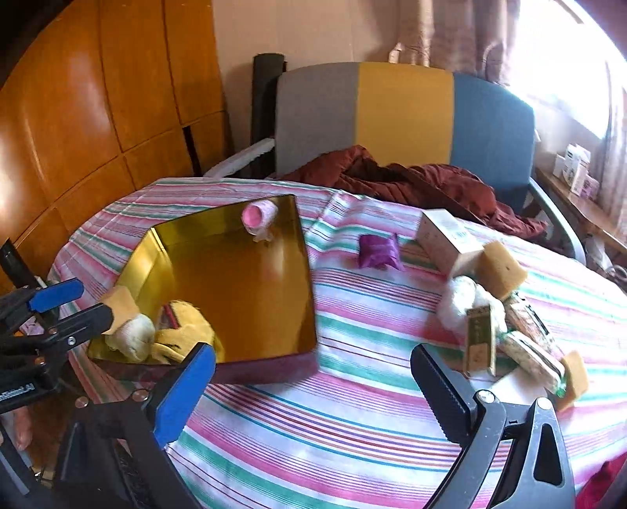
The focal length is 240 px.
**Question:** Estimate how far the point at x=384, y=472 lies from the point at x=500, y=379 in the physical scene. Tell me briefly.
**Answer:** Between the point at x=500, y=379 and the point at x=384, y=472, the distance is 16.0 centimeters.

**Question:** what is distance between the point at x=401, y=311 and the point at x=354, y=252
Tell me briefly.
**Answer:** The estimated distance from the point at x=354, y=252 to the point at x=401, y=311 is 11.4 centimeters.

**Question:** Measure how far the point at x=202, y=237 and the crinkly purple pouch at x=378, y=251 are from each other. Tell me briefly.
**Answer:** From the point at x=202, y=237 to the crinkly purple pouch at x=378, y=251 it is 30.4 centimeters.

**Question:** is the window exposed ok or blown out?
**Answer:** It's blown out, with bright white light coming in at the top right.

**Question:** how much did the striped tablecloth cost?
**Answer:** can't tell from a photo

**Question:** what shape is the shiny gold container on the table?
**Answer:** It's a roughly rectangular, open-topped box or tray.

